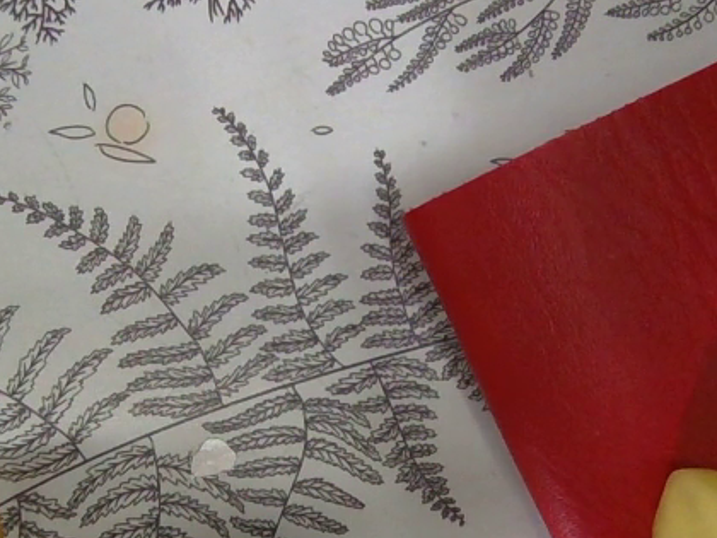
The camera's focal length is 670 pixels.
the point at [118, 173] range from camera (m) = 0.111
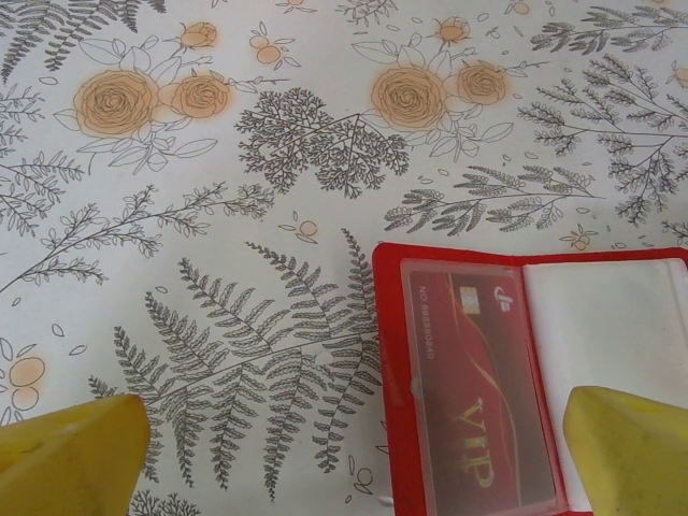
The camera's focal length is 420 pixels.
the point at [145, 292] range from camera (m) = 0.176
